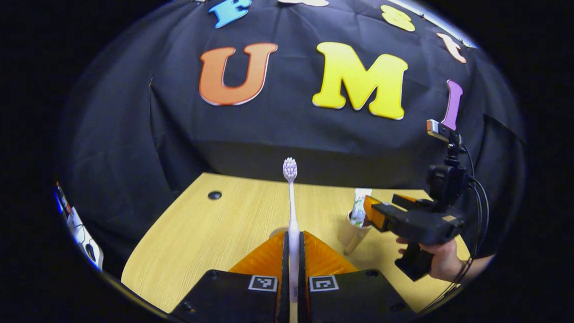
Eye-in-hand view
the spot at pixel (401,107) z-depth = 48.7cm
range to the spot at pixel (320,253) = 9.8cm
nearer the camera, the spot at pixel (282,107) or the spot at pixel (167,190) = the spot at pixel (282,107)
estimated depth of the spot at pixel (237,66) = 49.4cm
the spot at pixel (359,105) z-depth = 52.3cm
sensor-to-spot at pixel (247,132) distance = 61.0cm
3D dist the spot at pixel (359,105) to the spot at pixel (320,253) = 58.4cm
